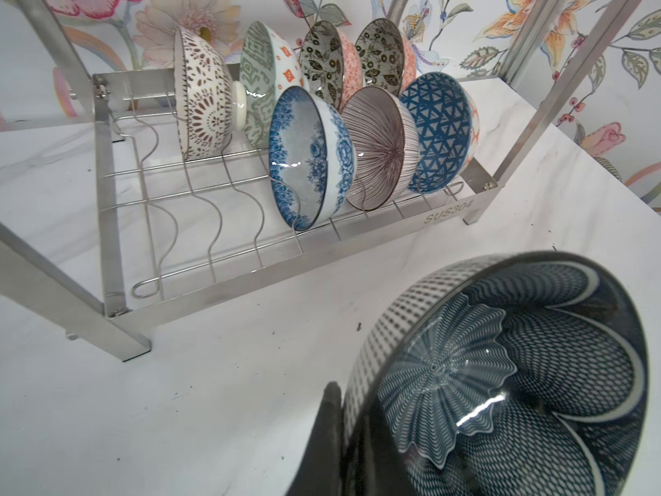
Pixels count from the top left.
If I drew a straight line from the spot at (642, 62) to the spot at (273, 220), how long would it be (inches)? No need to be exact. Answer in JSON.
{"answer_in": 26}
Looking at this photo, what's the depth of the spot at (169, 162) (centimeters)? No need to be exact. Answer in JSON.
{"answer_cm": 36}
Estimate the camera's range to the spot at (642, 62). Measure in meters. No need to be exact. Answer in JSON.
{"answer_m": 0.42}
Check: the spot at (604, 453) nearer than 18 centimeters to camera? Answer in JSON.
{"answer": true}
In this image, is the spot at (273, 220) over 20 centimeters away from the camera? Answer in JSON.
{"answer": true}
